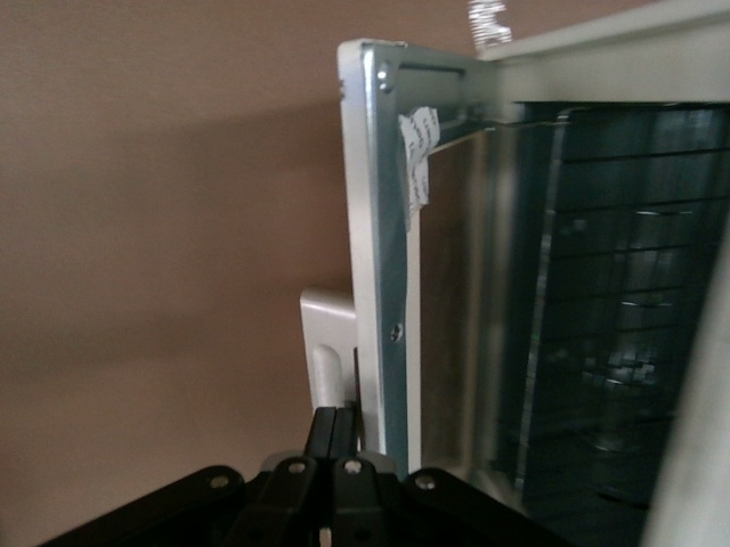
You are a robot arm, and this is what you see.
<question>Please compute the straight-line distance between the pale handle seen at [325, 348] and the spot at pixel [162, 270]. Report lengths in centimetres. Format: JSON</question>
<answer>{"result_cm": 16.0}</answer>
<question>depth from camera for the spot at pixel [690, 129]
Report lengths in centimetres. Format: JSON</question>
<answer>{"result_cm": 20.5}</answer>
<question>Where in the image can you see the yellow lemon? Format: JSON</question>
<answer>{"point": null}</answer>
